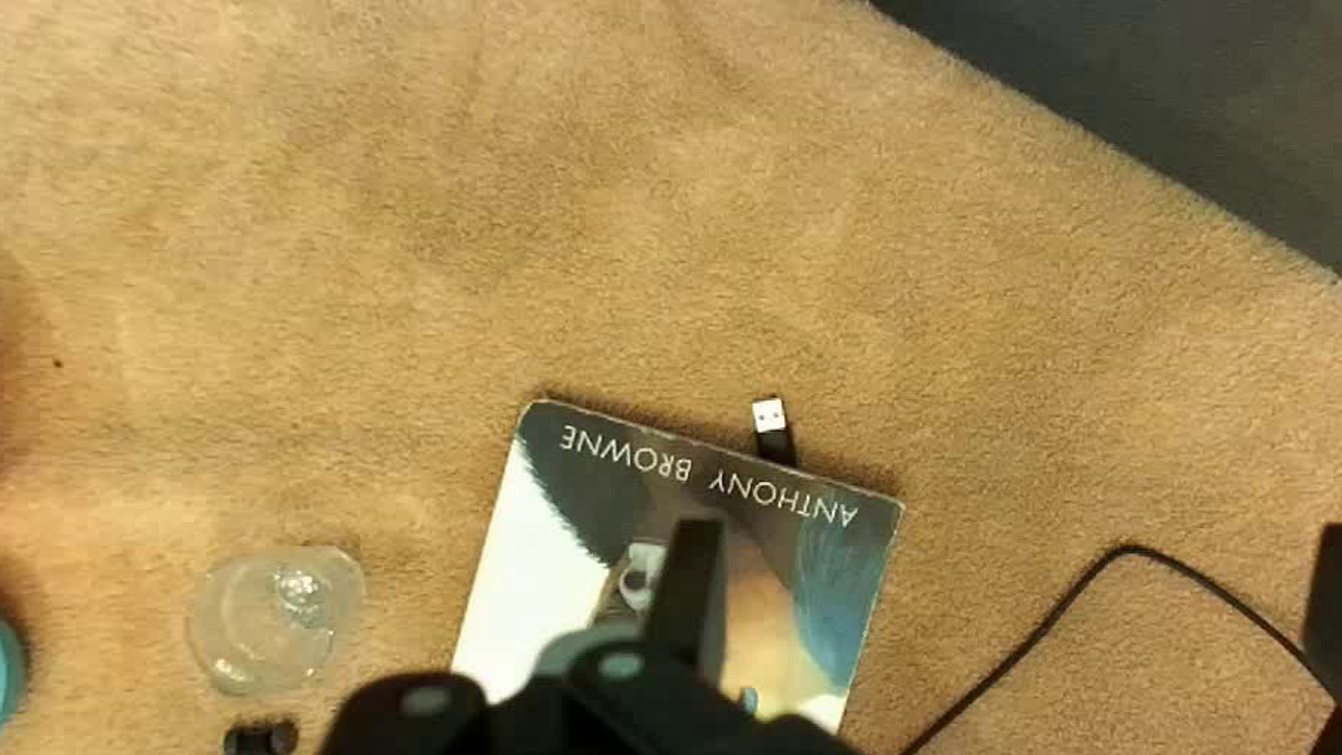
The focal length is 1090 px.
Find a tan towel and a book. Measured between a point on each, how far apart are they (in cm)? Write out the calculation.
Tan towel: at (334, 174), depth ≈ 43.5 cm
Book: at (604, 478), depth ≈ 44.1 cm
Offset across the image ≈ 16.2 cm
Depth offset = 44.1 − 43.5 = 0.6 cm
Straight-line distance = √(offset across the image² + depth offset²) = √(16.2² + 0.6²) = 16.2 cm
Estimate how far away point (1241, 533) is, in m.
0.482
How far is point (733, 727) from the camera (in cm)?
9.9
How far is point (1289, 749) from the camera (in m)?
0.494
